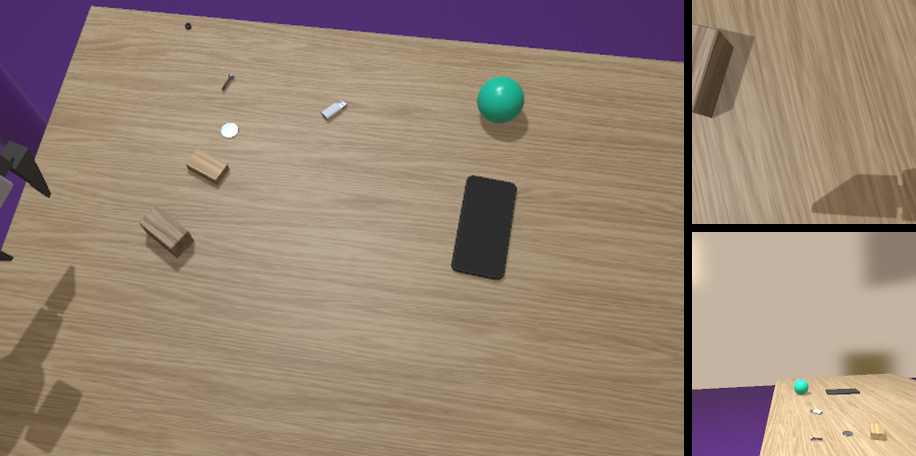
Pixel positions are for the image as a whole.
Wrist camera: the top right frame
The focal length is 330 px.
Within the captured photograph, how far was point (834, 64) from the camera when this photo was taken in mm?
263

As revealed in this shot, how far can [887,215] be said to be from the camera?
0.240 meters

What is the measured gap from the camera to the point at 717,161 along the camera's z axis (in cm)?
25.8

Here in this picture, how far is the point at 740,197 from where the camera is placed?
252 mm

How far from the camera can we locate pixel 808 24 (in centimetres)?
27.0

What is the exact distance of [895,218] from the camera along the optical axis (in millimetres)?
239

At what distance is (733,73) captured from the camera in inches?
10.61

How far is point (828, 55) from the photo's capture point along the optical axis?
264 millimetres
